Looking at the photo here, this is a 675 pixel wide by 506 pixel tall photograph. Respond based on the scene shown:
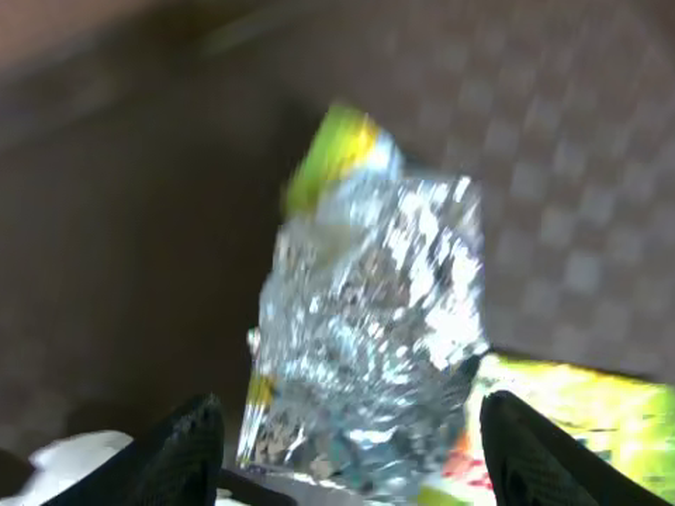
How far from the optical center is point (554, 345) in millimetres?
147

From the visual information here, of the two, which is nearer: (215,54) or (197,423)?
(197,423)

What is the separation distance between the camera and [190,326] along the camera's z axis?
145mm

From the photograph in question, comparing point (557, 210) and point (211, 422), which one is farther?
point (557, 210)

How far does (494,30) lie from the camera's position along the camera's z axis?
16.5cm

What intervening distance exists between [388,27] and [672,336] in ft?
0.478

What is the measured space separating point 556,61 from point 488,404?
134 mm

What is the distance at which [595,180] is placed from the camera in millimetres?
157

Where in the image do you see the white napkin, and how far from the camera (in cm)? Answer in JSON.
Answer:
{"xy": [68, 457], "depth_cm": 13.6}

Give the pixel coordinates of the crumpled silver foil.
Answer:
[371,323]

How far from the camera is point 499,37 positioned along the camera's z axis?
0.541 ft

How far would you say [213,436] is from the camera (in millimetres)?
91

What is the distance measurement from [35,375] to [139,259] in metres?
0.046

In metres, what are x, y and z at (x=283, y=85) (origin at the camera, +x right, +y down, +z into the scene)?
(-0.019, -0.058, 0.159)

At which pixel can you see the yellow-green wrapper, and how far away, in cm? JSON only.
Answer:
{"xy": [581, 420], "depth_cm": 14.3}

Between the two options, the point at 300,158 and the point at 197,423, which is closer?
the point at 197,423

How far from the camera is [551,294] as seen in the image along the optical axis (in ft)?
0.491

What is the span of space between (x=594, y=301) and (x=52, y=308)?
17.5 centimetres

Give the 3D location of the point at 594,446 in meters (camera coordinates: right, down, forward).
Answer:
(0.082, 0.062, 0.142)

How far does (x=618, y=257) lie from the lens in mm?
152
